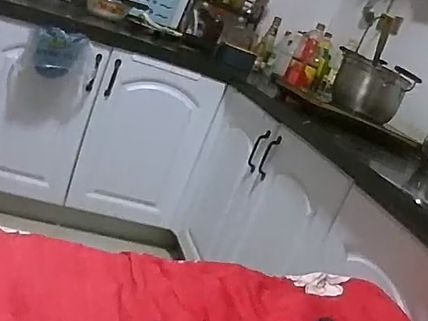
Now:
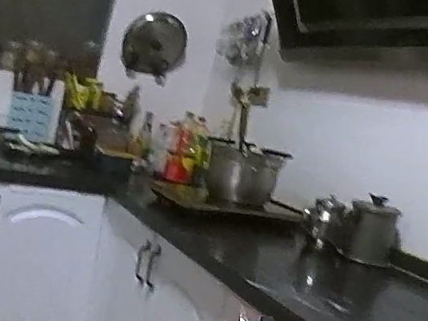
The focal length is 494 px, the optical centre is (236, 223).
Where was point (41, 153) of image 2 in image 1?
[164, 33]
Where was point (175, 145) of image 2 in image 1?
[300, 52]
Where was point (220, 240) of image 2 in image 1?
[346, 140]
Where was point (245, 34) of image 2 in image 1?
out of view
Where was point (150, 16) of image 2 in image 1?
out of view
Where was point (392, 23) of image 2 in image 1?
out of view
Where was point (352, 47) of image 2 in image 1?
out of view
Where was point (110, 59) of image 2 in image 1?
out of view
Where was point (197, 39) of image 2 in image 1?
out of view
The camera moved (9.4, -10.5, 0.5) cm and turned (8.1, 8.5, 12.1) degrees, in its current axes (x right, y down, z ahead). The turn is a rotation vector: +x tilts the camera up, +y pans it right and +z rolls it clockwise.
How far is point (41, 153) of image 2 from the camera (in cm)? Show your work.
Match in image 1: (164, 33)
Lens distortion: too large to triangulate
Depth by eye ≈ 185.0 cm
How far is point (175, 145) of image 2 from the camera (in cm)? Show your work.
Match in image 1: (300, 52)
Lens distortion: too large to triangulate
Depth by eye ≈ 191.4 cm
